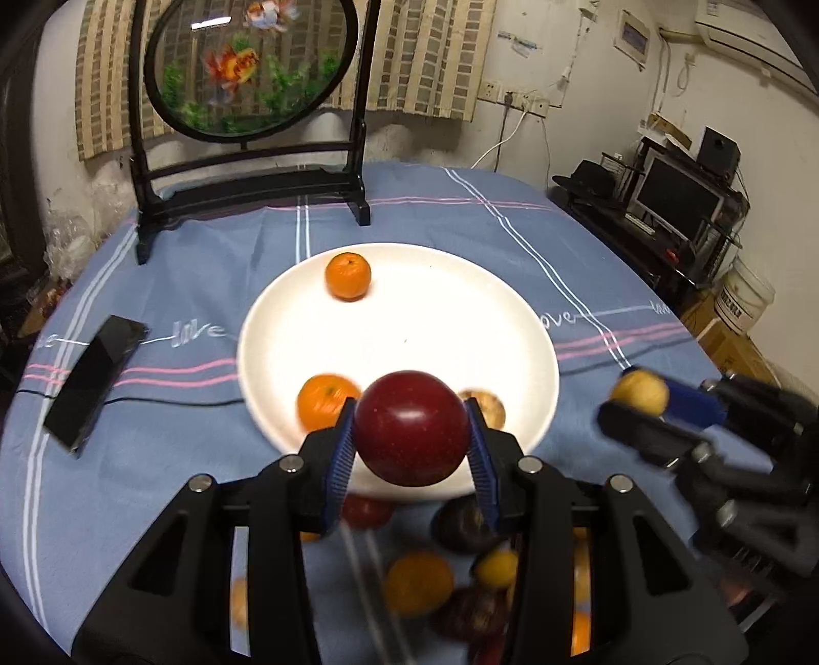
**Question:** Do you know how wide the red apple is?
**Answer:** approx. 3.8 cm

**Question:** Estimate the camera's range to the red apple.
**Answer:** approx. 8.7 cm

